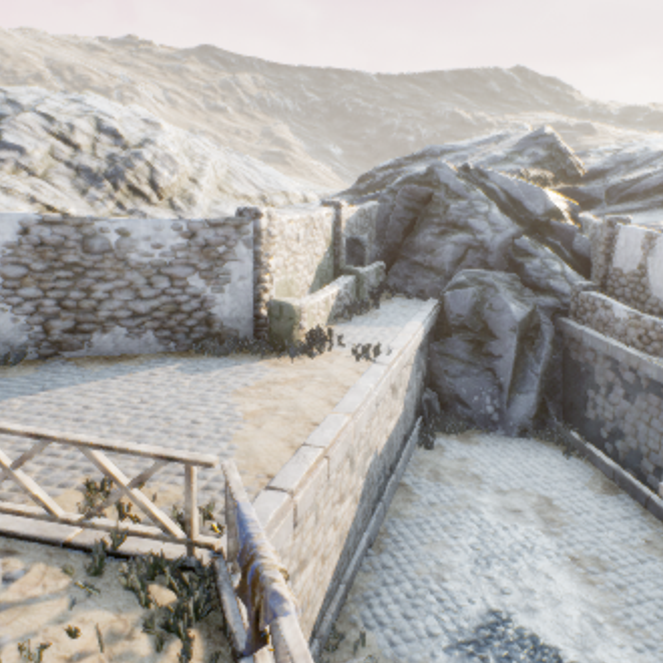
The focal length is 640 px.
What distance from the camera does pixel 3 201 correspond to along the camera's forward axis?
51.7ft

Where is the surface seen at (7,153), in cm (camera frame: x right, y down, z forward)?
(-926, -514, 1963)

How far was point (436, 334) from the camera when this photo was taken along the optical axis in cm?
2086

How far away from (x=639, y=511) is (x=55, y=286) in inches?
549

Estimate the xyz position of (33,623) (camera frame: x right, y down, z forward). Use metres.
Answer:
(-2.66, 2.65, 6.11)

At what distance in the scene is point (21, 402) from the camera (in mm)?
11556

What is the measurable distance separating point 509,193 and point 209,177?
11062mm

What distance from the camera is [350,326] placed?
1778 cm

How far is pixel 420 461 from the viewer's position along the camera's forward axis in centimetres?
1709

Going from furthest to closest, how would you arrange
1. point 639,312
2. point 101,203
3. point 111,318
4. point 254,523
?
point 101,203, point 639,312, point 111,318, point 254,523

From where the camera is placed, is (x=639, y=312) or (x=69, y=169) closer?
(x=639, y=312)

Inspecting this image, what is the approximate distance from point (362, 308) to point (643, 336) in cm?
797

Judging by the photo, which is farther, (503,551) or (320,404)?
(503,551)

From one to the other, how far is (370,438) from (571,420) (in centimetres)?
864

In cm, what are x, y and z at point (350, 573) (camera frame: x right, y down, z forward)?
(40, 441, 1170)

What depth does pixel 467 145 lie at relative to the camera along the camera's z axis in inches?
1213

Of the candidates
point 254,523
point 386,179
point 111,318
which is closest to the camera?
point 254,523

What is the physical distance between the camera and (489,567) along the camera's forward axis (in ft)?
40.7

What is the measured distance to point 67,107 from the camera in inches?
970

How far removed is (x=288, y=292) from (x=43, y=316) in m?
5.80

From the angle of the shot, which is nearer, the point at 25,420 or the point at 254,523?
the point at 254,523

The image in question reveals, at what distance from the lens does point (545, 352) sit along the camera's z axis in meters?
19.1

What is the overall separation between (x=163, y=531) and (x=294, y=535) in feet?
6.81
